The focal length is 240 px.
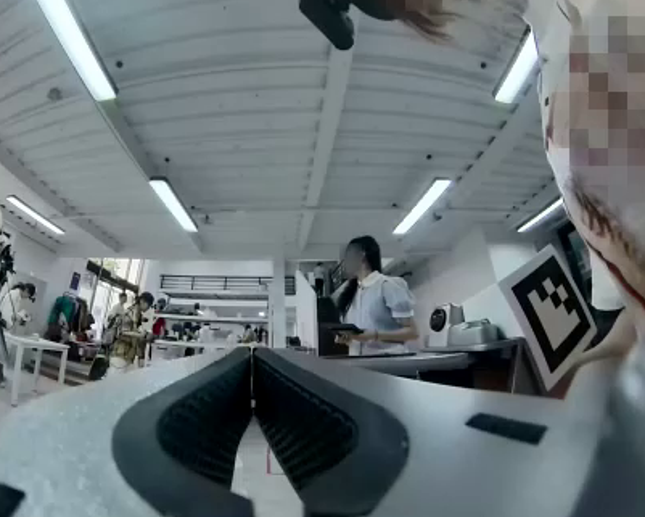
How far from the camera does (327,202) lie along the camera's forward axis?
3.52 metres

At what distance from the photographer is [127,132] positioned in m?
1.62

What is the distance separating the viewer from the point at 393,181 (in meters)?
3.21

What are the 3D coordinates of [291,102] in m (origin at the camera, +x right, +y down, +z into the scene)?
(-0.207, -1.374, 1.891)

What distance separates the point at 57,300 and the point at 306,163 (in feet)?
21.30

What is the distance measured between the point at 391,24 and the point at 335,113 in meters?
0.83

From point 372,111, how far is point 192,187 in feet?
7.60

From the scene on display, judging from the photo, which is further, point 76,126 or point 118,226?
point 118,226

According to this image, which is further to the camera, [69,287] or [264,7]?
[69,287]

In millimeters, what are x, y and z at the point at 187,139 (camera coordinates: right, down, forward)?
(-1320, -1217, 2009)

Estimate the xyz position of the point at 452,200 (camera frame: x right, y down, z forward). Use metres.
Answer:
(2.036, -0.836, 3.684)

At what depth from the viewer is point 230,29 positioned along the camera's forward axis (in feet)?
3.87

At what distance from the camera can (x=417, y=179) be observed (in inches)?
127.99

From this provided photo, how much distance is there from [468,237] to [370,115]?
3.45m

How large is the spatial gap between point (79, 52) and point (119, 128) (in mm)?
923

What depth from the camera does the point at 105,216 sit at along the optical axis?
2.91m

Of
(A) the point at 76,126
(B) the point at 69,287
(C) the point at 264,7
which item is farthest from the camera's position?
(B) the point at 69,287

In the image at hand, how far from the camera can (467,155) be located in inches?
112.97

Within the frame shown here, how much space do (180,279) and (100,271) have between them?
241.7 cm

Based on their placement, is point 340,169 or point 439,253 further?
point 439,253

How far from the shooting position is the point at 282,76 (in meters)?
1.64

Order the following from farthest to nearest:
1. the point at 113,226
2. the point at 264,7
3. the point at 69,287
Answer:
1. the point at 69,287
2. the point at 113,226
3. the point at 264,7

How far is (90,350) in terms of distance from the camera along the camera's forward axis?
3877mm
